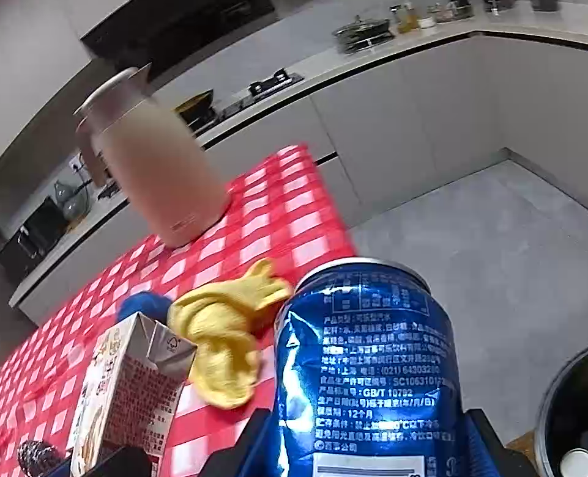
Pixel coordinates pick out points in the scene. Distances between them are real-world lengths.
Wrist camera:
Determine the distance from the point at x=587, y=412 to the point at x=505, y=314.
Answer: approximately 0.87 meters
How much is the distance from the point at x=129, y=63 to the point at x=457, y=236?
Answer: approximately 1.96 meters
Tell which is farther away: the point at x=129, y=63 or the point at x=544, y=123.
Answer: the point at x=129, y=63
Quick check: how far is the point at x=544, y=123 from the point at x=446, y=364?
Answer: approximately 1.70 meters
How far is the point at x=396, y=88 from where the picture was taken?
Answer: approximately 1.63 meters
